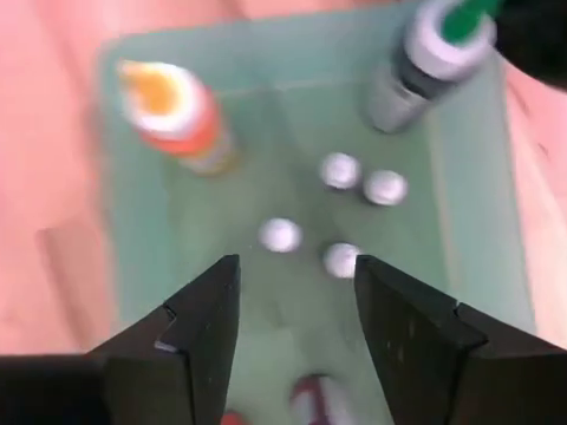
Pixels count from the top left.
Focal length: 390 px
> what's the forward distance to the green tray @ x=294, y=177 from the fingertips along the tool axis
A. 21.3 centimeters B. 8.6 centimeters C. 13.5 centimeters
C
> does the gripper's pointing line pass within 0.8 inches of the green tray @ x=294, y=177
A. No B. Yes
B
